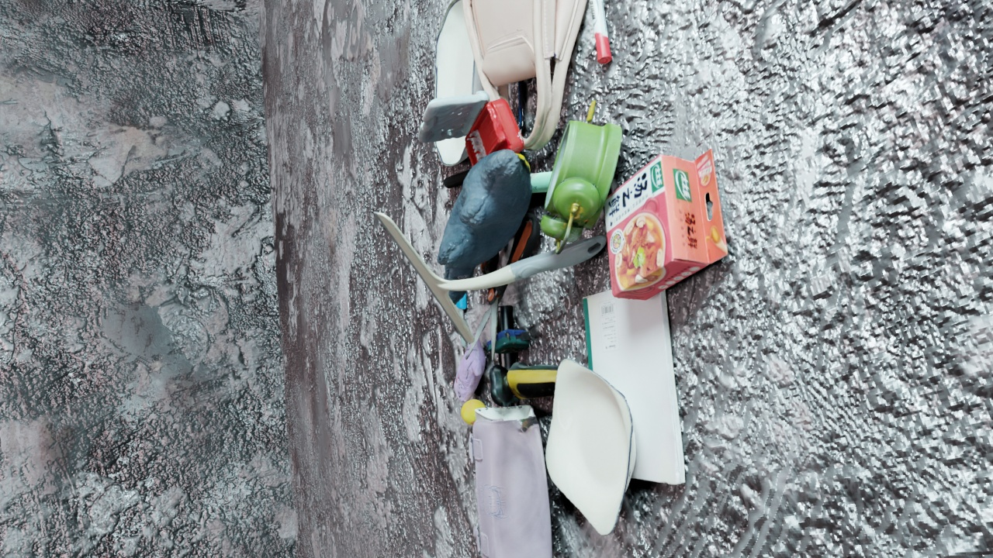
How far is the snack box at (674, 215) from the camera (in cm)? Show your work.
Edge pixels: (658, 155), (658, 293)
Physical size parallel to the image plane ≈ 13.5 cm
Apparent size = 293 − 155 = 138 px
Focal length ≈ 710 px
Depth = focal length × physical size ÷ apparent size = 710 × 13.5 ÷ 138 = 69.5 cm
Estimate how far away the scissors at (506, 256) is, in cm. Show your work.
Edge pixels: (538, 217), (484, 297)
Physical size parallel to the image plane ≈ 13.5 cm
Apparent size = √((538 − 484)² + (297 − 217)²) = 97 px
Depth = focal length × physical size ÷ apparent size = 710 × 13.5 ÷ 97 = 98.8 cm
